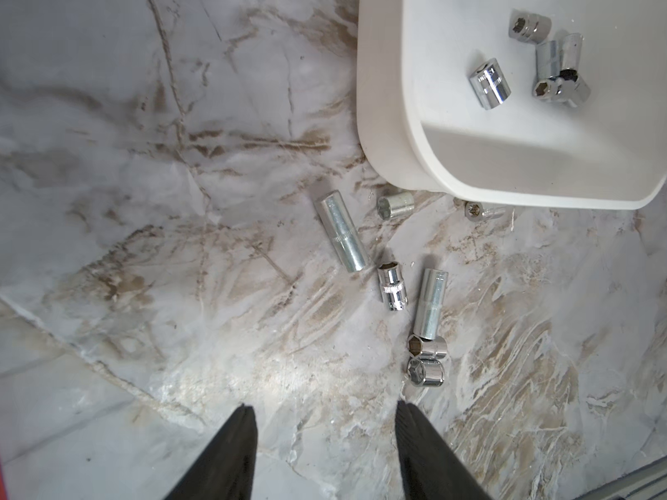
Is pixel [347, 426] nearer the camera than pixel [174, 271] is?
no
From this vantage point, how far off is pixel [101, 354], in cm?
13.7 centimetres
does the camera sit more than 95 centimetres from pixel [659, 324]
no
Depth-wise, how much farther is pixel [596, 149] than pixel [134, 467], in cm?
9.3 centimetres
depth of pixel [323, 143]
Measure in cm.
17.3 centimetres
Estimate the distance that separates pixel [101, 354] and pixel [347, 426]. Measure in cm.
15.9 centimetres
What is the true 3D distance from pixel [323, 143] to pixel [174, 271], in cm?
10.9 centimetres
